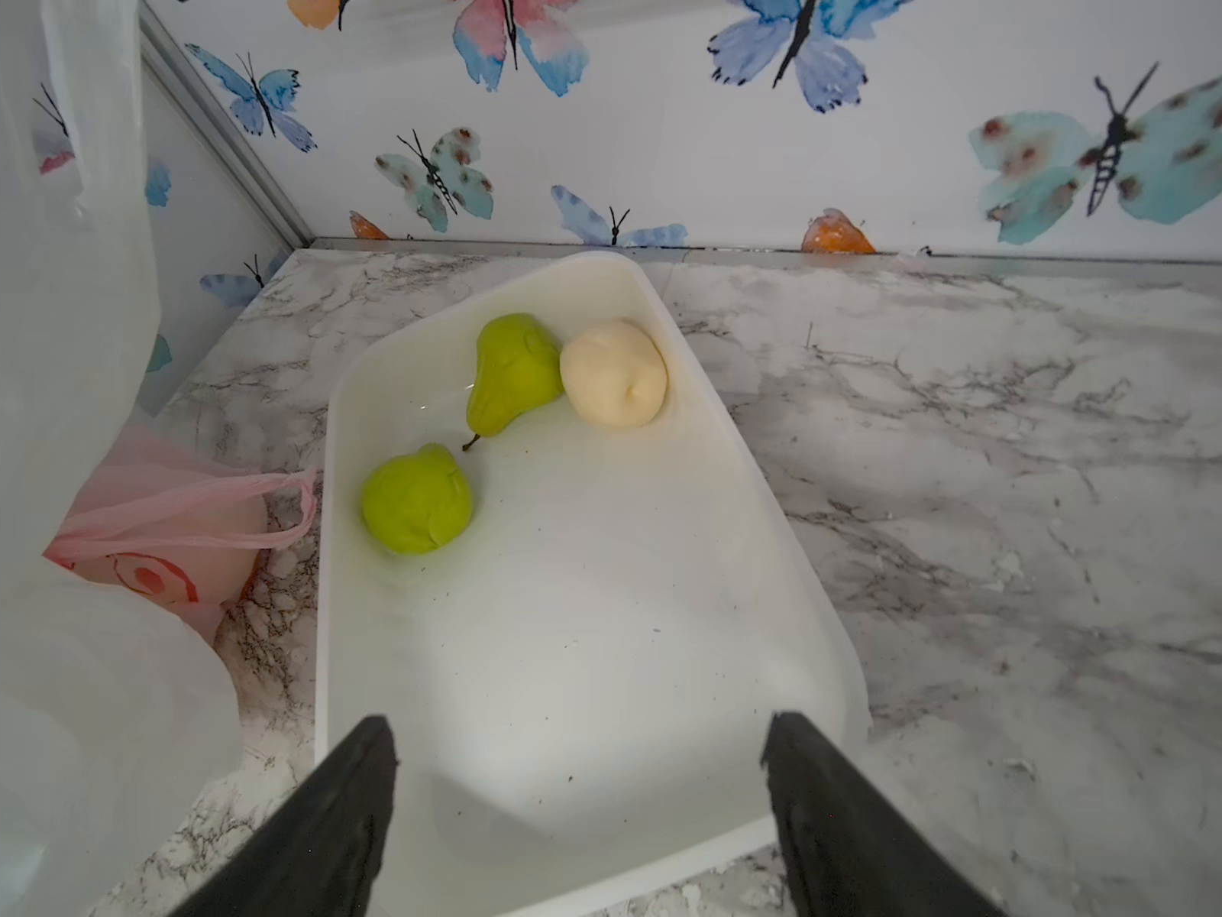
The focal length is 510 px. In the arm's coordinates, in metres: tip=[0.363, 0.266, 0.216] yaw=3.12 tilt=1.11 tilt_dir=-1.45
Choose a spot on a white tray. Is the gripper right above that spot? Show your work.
White tray: at (583, 636)
Where the gripper would land: (676, 816)
Offset right in the picture ≈ -0.046 m
Offset up in the picture ≈ 0.086 m
Picture right, in the arm's axes = (cos(yaw), sin(yaw)) = (cos(3.12), sin(3.12)) = (-1.000, 0.022)
Picture up, in the arm's axes = (-sin(yaw), cos(yaw)) = (-0.022, -1.000)
Move = offset right × picture right + offset up × picture up = -0.046 × (-1.000, 0.022) + 0.086 × (-0.022, -1.000) = (0.044, -0.087) m
Target = tip + move = (0.363, 0.266) + (0.044, -0.087) = (0.407, 0.179) m
Length of the move = √(0.044² + (-0.087)²) = 0.097 m
Lined up (within 0.02 m)? 0.097 ≥ 0.02, so no
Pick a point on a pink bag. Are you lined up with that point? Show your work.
Pink bag: at (163, 523)
Where the gripper would land: (676, 816)
Offset right in the picture ≈ -0.301 m
Offset up in the picture ≈ 0.143 m
Picture right, in the arm's axes = (cos(yaw), sin(yaw)) = (cos(3.12), sin(3.12)) = (-1.000, 0.022)
Picture up, in the arm's axes = (-sin(yaw), cos(yaw)) = (-0.022, -1.000)
Move = offset right × picture right + offset up × picture up = -0.301 × (-1.000, 0.022) + 0.143 × (-0.022, -1.000) = (0.298, -0.150) m
Target = tip + move = (0.363, 0.266) + (0.298, -0.150) = (0.661, 0.116) m
Length of the move = √(0.298² + (-0.150)²) = 0.334 m
Lined up (within 0.02 m)? 0.334 ≥ 0.02, so no
